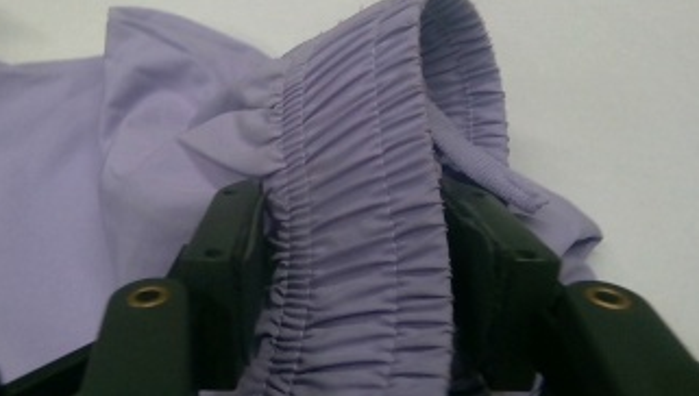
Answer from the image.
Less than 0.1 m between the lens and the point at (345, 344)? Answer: yes
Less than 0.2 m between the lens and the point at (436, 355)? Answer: yes
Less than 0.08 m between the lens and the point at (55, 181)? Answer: no
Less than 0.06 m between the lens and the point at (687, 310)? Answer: no
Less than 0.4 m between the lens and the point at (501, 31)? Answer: yes
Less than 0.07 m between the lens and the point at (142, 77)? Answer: no
